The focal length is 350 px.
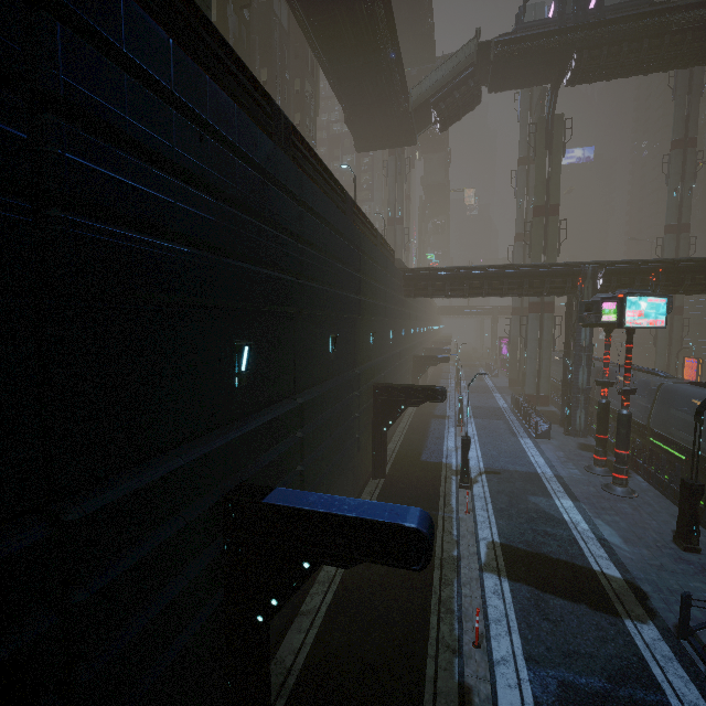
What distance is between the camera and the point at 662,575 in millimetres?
11312

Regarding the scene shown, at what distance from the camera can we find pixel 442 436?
25.3 meters

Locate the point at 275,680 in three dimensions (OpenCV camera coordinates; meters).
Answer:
(-1.74, 7.33, 7.91)

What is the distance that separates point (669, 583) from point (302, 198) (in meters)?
15.9

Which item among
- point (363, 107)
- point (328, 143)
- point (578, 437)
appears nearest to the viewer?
point (578, 437)

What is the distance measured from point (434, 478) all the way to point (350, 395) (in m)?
7.69

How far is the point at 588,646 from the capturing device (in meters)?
8.77

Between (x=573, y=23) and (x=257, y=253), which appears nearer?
(x=257, y=253)

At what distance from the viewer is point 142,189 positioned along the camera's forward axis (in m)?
4.48

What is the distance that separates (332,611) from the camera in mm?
9805

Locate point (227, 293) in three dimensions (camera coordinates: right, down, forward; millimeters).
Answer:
(-2208, -1041, 6227)

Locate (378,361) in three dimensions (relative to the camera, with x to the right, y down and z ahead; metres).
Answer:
(1.44, 0.46, 19.56)

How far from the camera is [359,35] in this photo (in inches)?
882

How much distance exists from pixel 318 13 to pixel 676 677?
31.7m

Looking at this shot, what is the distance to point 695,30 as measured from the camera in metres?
25.3

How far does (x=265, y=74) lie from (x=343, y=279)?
24.4m

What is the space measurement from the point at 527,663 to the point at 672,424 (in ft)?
61.0

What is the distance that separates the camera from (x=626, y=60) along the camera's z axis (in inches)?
1057

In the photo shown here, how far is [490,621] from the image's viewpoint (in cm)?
954

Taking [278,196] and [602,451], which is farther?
[602,451]

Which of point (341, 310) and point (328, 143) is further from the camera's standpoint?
point (328, 143)

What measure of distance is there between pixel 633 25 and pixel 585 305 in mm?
23448

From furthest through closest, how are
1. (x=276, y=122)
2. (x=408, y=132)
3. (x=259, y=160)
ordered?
(x=408, y=132) > (x=276, y=122) > (x=259, y=160)
